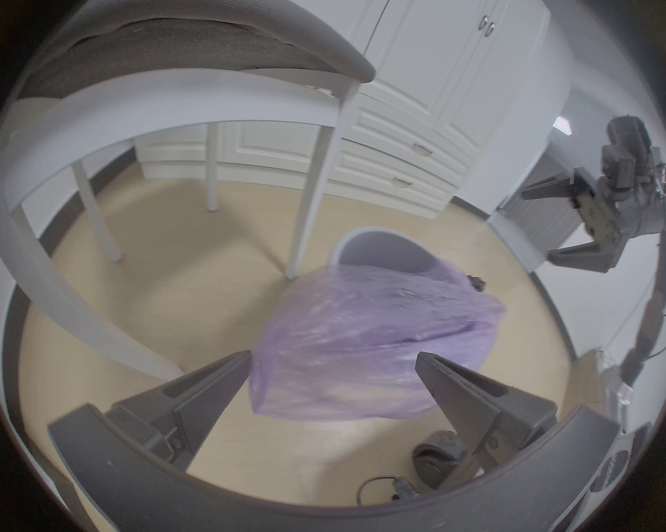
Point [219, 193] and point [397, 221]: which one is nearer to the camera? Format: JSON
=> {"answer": "point [219, 193]"}
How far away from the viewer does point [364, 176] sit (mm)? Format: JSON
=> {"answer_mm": 752}
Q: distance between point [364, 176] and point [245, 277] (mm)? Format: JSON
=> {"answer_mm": 658}
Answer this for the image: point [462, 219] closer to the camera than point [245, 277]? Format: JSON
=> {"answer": false}
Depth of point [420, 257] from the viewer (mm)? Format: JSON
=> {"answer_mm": 293}
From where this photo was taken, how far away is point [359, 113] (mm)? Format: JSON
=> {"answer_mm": 523}
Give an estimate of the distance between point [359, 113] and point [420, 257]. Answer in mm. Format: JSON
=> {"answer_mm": 591}
